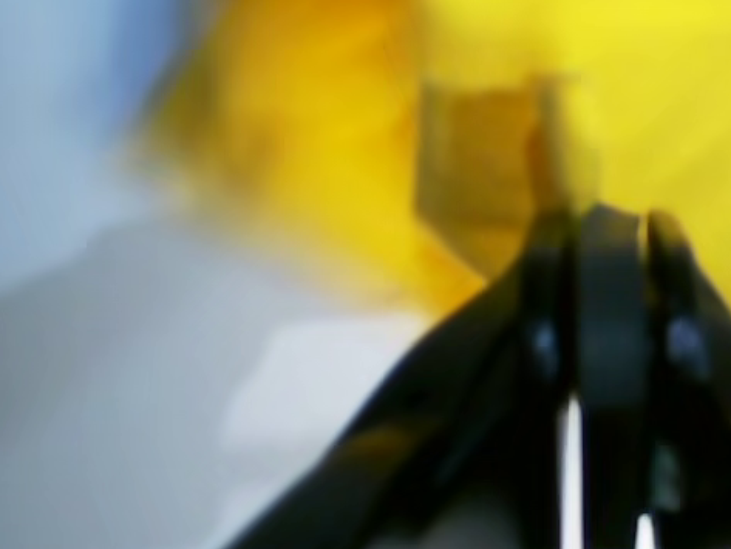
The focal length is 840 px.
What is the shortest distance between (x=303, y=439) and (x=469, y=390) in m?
0.17

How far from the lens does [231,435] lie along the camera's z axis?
248mm

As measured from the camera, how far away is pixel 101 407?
9.64 inches

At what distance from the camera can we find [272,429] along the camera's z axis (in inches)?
9.81

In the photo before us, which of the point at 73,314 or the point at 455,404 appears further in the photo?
the point at 73,314

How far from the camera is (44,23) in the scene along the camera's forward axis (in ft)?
0.78

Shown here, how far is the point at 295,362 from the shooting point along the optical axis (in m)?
0.25

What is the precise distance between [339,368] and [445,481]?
17.1 cm

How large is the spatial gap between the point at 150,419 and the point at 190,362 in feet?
0.06

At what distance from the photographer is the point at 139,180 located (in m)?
0.24

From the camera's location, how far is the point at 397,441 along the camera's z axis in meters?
0.08

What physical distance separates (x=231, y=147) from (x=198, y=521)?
103mm

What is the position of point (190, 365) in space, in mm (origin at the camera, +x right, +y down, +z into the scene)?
(-44, 25, 246)

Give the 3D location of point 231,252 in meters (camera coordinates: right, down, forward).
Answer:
(-0.034, -0.005, 0.245)

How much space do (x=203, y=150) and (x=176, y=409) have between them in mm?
69

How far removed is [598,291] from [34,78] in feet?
0.60

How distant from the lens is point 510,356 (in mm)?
93

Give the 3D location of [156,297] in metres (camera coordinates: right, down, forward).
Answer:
(-0.052, 0.007, 0.244)

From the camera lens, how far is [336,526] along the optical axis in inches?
2.82

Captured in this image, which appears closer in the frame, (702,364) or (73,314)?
(702,364)
